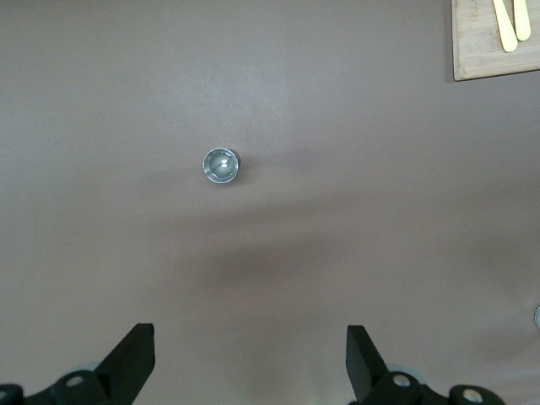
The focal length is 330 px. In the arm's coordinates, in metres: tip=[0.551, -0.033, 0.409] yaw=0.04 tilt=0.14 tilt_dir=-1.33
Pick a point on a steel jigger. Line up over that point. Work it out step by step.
Steel jigger: pixel (221, 164)
Where the gripper would land: (260, 188)
Gap right in the image ≈ -0.061 m
Gap up in the image ≈ 0.045 m
Image right, in the arm's axes = (cos(yaw), sin(yaw)) = (cos(0.04), sin(0.04)) = (0.999, 0.040)
Image up, in the arm's axes = (-sin(yaw), cos(yaw)) = (-0.040, 0.999)
Move = gap right * image right + gap up * image up = -0.061 * (0.999, 0.040) + 0.045 * (-0.040, 0.999) = (-0.063, 0.043) m
Goal = tip + move = (0.551, -0.033) + (-0.063, 0.043) = (0.488, 0.010) m
Length of the move = sqrt((-0.063)^2 + 0.043^2) = 0.076 m
Lined up before moving (within 0.02 m)? 0.076 >= 0.02, so no
